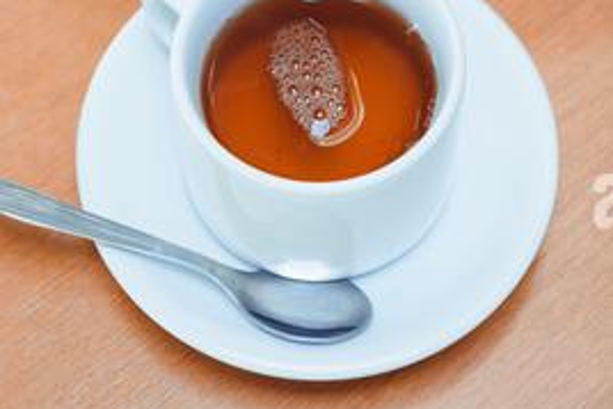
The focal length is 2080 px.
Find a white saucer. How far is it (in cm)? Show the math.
Location: (399, 291)
Endpoints: (88, 209), (554, 199)
Size in the image = √((554 - 88)² + (209 - 199)²) = 466 px
True size ≈ 14.6 cm
Depth = focal length · true size / size in the image = 2080 · 14.6 / 466 = 65.2 cm
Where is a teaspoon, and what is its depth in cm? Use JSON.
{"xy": [241, 286], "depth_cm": 62.5}
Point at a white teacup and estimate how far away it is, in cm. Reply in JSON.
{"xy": [296, 204], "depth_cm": 59.4}
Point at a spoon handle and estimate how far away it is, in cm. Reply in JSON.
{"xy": [78, 222], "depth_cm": 63.7}
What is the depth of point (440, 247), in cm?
64.0
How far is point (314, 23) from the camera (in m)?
0.655
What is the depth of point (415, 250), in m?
0.640
